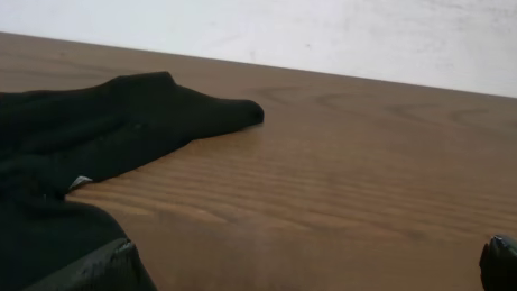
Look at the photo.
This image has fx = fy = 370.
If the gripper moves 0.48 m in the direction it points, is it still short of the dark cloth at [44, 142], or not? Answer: No.
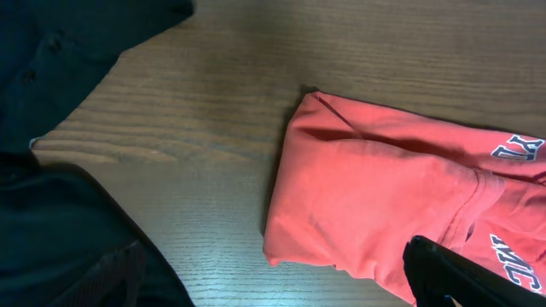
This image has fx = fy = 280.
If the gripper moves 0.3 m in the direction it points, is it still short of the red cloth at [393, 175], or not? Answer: No.
